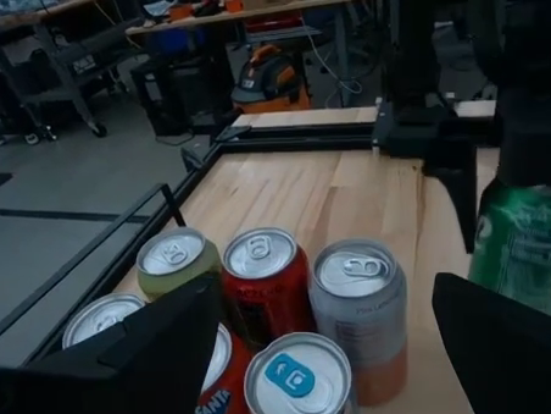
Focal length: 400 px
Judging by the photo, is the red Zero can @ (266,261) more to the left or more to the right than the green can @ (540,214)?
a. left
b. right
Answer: a.
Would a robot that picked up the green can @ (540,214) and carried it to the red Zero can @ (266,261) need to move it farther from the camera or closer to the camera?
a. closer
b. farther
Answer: b.
